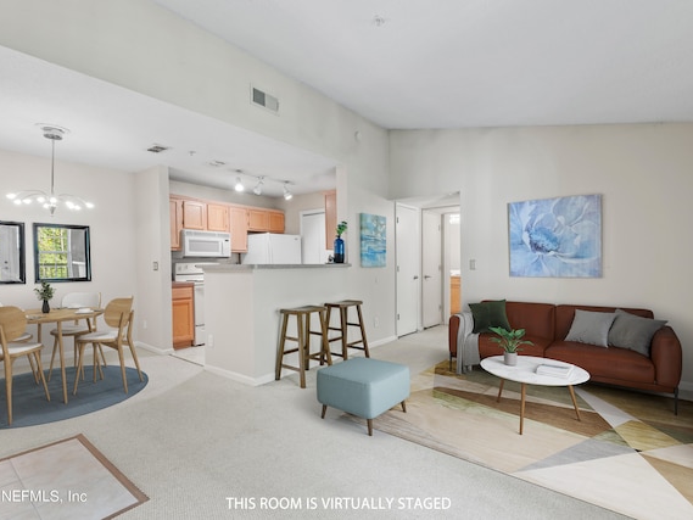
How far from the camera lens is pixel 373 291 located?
5.00m

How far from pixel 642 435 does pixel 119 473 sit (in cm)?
331

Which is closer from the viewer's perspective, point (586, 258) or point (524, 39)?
point (524, 39)

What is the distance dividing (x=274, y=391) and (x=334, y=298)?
4.55ft

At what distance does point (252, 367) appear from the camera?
353 centimetres

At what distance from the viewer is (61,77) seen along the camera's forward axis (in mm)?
2387

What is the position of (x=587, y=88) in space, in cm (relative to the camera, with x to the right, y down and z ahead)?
(198, -141, 304)

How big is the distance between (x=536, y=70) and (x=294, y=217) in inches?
189

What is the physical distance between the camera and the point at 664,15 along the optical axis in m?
2.04

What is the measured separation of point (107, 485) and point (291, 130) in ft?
10.6

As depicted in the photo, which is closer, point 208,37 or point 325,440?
point 325,440

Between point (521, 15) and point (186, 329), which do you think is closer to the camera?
point (521, 15)

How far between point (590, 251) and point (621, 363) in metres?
1.27

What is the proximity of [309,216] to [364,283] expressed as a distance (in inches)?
91.0

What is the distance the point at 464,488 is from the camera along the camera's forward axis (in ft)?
6.30

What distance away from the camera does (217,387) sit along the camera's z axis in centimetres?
346

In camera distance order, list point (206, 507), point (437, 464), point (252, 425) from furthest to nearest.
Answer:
1. point (252, 425)
2. point (437, 464)
3. point (206, 507)

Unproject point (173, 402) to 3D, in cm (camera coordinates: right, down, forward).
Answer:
(-148, 122, 312)

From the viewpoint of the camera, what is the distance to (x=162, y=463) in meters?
2.17

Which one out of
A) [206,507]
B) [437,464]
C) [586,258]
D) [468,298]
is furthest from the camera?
[468,298]

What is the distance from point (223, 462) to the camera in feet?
7.15

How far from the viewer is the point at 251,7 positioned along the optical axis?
2.60 meters

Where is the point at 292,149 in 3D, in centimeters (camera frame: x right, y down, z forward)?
(-58, -119, 392)
